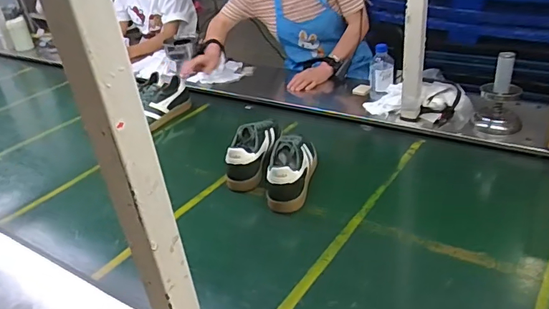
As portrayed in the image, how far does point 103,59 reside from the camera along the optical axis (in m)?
0.38

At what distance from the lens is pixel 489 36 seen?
2.20 metres

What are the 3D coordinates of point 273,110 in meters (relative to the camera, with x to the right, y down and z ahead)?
(-0.003, -0.147, 1.528)

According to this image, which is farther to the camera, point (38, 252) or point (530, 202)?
point (530, 202)

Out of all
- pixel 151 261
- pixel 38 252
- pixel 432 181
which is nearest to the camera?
pixel 151 261

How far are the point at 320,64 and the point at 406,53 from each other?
545 millimetres

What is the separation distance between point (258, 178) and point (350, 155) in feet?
1.43

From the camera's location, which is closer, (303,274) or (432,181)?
(303,274)

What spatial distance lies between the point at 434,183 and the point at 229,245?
793 millimetres

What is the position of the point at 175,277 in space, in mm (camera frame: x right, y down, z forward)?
(-113, 142, 523)

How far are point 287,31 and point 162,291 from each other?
132.4 centimetres

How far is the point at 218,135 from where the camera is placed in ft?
5.29

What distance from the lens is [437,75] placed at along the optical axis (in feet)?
5.33

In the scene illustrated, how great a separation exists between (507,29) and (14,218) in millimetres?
2151

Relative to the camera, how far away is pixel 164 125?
4.961 feet

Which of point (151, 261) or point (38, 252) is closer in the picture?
point (151, 261)

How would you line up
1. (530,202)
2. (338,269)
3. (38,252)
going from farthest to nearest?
(530,202)
(38,252)
(338,269)

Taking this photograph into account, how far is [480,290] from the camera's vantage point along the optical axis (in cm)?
77.4

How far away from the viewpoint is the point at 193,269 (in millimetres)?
844

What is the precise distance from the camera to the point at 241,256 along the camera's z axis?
90.2cm

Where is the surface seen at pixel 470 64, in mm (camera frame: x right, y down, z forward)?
(1001, -457, 2290)

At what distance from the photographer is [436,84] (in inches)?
51.82

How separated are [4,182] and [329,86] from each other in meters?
1.07
